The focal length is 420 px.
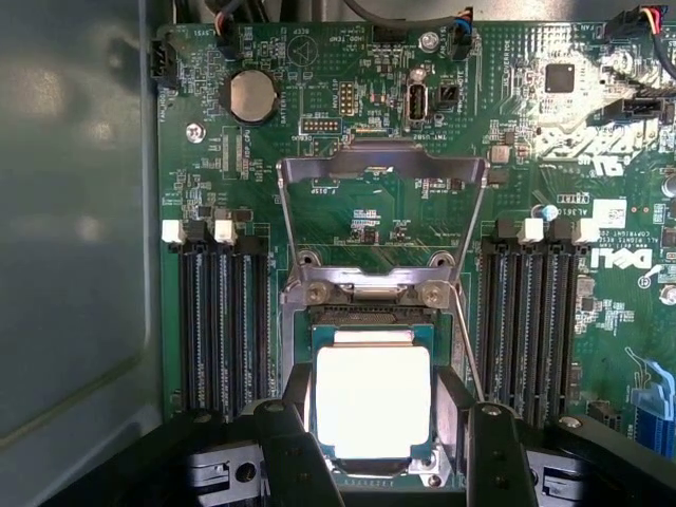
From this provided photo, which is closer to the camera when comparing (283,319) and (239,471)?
(239,471)

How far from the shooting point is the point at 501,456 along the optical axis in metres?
0.08

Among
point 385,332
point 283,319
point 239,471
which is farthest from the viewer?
point 283,319

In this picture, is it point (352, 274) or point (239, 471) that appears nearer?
point (239, 471)

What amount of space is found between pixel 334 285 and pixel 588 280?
103 mm

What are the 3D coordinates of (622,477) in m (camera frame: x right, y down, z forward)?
(0.057, 0.044, 0.082)

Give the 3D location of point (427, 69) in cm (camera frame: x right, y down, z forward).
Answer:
(3.6, -7.5, 16.3)

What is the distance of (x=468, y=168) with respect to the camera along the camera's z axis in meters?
0.12

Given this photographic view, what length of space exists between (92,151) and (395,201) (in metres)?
0.11

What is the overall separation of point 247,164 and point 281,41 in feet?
0.17

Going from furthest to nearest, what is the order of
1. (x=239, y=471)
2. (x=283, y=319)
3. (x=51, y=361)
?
(x=283, y=319) → (x=51, y=361) → (x=239, y=471)

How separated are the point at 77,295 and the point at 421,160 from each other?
0.11m

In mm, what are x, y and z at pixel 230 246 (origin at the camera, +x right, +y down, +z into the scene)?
(-41, -4, 158)

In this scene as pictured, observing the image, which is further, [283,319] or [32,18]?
[283,319]

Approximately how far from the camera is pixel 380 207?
169 millimetres

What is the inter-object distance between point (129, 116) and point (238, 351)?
0.333ft

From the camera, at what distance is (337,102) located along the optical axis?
0.547 ft

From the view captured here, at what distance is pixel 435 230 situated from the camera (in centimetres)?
16.9

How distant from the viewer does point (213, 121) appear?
0.17 m

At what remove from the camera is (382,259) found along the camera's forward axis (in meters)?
0.17

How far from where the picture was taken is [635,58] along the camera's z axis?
0.524ft

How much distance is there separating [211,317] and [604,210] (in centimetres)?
16.5

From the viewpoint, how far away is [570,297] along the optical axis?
16.5cm
